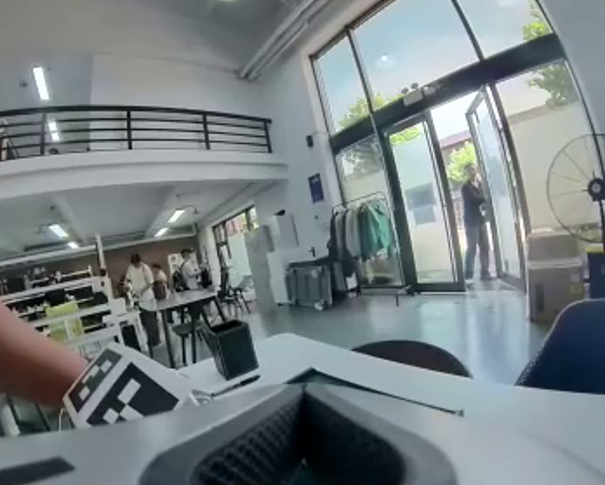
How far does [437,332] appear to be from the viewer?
227.0 centimetres

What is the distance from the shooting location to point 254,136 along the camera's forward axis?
4928 mm

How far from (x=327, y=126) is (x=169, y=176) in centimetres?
276.2

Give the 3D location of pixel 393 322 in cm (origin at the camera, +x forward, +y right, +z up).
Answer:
(281.4, 104.1, -90.8)

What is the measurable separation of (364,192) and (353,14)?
299.3 cm

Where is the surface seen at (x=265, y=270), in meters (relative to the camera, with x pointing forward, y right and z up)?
(5.273, -0.760, -0.565)

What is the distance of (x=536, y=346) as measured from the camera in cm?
149.8

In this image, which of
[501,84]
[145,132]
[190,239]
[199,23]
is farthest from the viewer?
[190,239]

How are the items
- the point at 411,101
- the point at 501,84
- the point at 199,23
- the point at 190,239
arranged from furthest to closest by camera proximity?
the point at 190,239
the point at 199,23
the point at 411,101
the point at 501,84

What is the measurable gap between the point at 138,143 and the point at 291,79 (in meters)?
2.973

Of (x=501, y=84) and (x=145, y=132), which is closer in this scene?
(x=501, y=84)

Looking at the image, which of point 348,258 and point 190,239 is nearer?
point 348,258

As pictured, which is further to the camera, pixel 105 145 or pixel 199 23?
pixel 199 23

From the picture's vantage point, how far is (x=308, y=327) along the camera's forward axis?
3.268 metres

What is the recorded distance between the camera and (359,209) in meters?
3.580

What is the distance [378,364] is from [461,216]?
127.21 inches

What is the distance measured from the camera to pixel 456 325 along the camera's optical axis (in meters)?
2.287

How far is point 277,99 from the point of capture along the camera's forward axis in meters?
4.923

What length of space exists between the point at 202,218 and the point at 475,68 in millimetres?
6190

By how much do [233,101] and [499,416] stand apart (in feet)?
18.783

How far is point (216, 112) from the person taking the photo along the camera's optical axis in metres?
4.444

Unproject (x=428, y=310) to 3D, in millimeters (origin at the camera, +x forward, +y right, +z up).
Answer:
(2897, 1510, -805)

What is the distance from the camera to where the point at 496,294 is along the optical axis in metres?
2.751
